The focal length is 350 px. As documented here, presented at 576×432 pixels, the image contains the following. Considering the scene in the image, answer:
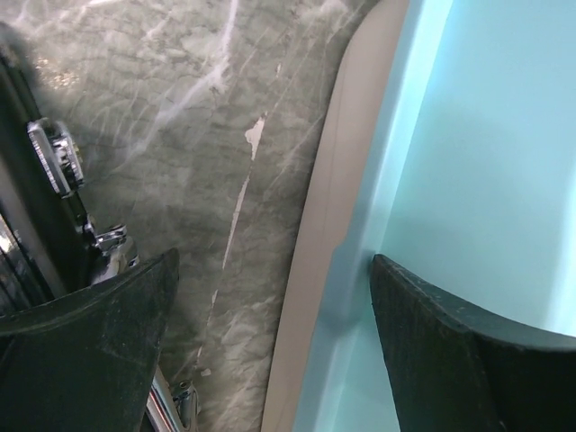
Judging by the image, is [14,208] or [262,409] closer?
[14,208]

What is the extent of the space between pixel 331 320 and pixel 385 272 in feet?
0.139

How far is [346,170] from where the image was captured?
0.578 ft

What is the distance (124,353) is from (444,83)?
143 mm

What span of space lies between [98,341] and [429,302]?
0.086 m

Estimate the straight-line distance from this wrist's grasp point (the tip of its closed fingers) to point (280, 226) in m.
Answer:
0.087

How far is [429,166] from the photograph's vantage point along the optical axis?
0.136m

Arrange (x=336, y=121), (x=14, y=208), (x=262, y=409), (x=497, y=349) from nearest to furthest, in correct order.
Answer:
(x=497, y=349) < (x=14, y=208) < (x=336, y=121) < (x=262, y=409)

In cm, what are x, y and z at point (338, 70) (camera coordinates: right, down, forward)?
(3.2, -9.0, 21.4)

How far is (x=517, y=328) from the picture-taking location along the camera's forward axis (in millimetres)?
72

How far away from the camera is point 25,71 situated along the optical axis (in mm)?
153

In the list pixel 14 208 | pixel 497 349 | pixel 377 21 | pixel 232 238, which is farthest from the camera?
pixel 232 238

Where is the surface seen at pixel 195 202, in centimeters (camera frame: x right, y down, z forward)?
(-5.3, -0.9, 20.4)

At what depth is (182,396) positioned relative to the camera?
7.11 inches

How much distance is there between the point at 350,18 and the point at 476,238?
6.49 inches

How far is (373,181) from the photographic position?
143 mm

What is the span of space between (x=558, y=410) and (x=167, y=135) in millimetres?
186

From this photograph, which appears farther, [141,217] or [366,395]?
[141,217]

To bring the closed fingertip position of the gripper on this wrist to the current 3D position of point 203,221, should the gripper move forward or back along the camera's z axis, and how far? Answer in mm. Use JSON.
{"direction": "forward", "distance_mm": 60}

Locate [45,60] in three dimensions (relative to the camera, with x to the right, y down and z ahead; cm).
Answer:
(-10.8, -7.0, 15.5)

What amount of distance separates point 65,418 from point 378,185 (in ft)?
0.402

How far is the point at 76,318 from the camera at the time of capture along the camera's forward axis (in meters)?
0.080

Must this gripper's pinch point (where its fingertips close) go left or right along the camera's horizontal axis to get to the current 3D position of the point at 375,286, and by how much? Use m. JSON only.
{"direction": "right", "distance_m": 0.041}

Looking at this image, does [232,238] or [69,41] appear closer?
[69,41]

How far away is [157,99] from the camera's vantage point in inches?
7.10

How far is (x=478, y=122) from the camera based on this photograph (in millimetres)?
123

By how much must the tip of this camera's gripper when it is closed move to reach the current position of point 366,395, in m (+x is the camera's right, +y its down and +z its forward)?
(0.041, 0.060, 0.003)
